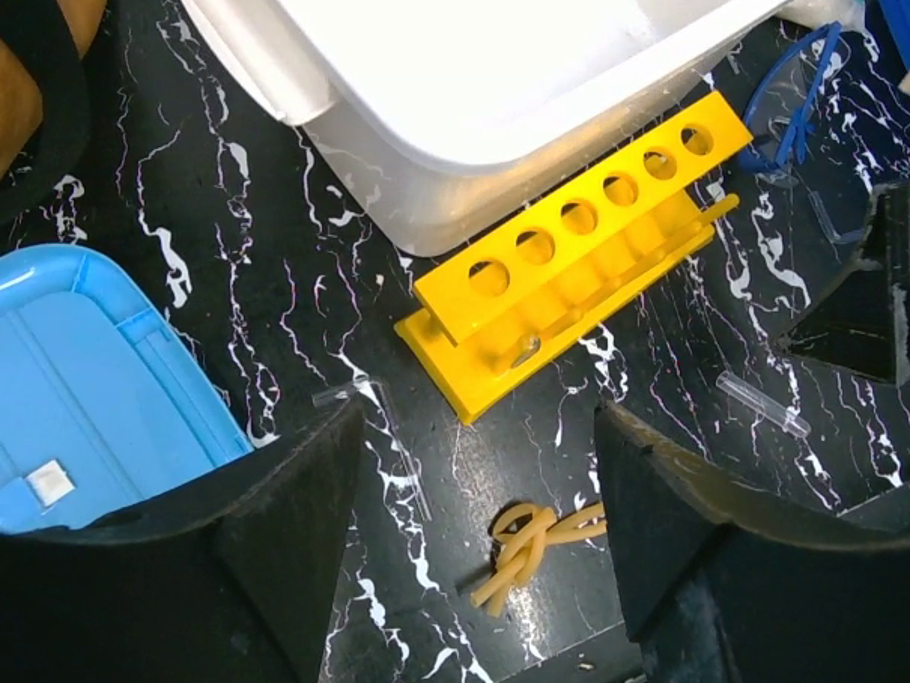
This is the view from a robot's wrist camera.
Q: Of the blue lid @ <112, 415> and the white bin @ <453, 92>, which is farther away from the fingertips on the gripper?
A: white bin
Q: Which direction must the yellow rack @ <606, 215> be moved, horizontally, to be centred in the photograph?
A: left
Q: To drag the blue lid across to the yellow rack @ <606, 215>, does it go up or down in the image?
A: up
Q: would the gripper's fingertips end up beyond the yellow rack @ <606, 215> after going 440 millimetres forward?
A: yes
